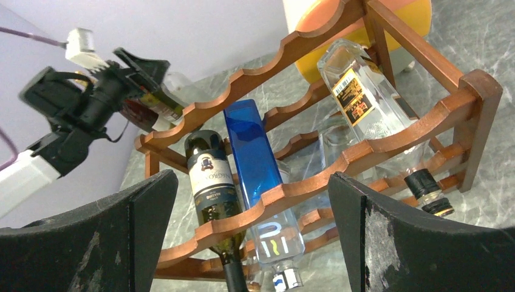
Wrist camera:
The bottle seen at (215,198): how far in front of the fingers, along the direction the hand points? 12.2 cm
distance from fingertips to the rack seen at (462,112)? 20.3 cm
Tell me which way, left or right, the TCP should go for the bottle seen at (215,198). left
